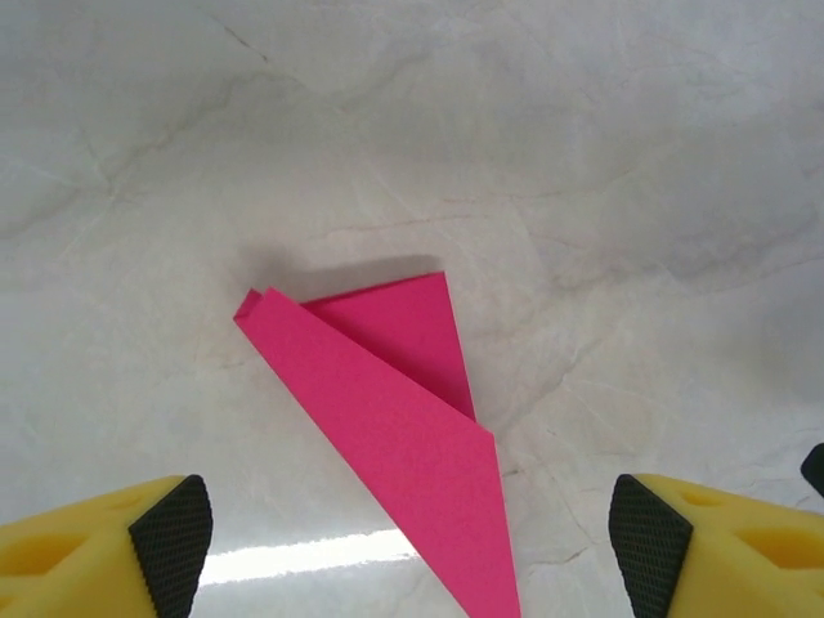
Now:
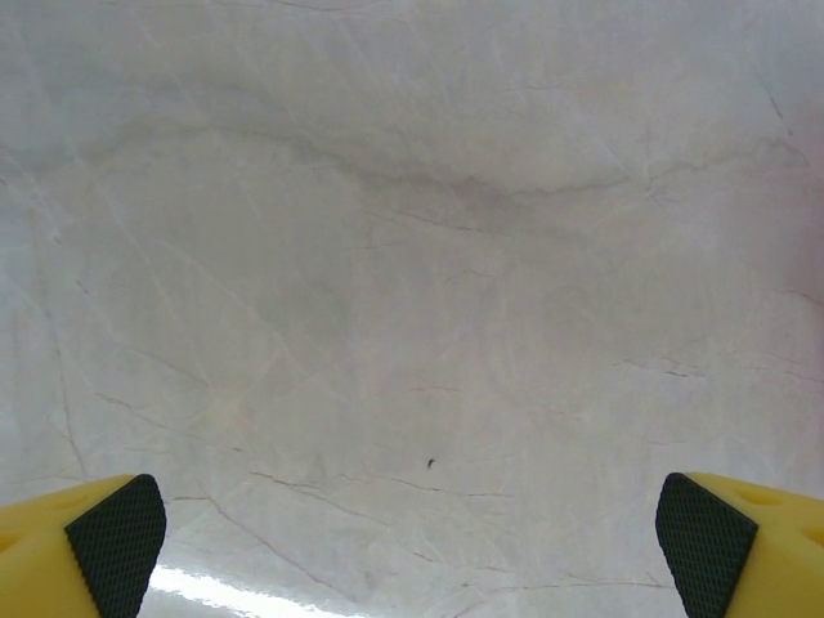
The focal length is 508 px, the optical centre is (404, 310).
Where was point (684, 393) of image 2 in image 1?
[248, 379]
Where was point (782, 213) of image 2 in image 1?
[290, 151]
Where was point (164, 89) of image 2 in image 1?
out of view
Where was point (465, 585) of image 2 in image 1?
out of view
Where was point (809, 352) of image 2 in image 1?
[377, 281]
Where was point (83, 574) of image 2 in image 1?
on the gripper
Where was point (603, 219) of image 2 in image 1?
[70, 247]
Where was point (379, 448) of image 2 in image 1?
out of view
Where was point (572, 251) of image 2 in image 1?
[48, 295]
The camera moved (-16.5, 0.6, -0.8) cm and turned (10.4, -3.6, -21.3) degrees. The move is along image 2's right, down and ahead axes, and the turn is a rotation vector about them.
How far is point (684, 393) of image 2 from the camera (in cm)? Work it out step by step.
Match in image 1: (248, 379)
Lens distortion: small
With the camera's turn undone = (248, 379) rotated by (-10.4, 3.6, 21.3) degrees = (246, 414)
Shift in x = 246 - 684 = -438 px
Pixels from centre = 246 - 404 = -158 px
Depth = (focal length * move right - pixels from centre * move ahead) / shift = (508 * (-16.5) - (-158) * (-0.8)) / (-438) = (-8382 - 126.4) / (-438) = -8508.4 / (-438) = 19.4 cm
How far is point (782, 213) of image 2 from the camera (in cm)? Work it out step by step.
Match in image 1: (290, 151)
Lens distortion: small
With the camera's turn undone = (290, 151) rotated by (-10.4, 3.6, 21.3) degrees = (372, 224)
Shift in x = 372 - 782 = -410 px
Pixels from centre = 372 - 404 = -32 px
Depth = (focal length * move right - pixels from centre * move ahead) / shift = (508 * (-16.5) - (-32) * (-0.8)) / (-410) = (-8382 - 25.6) / (-410) = -8407.6 / (-410) = 20.5 cm
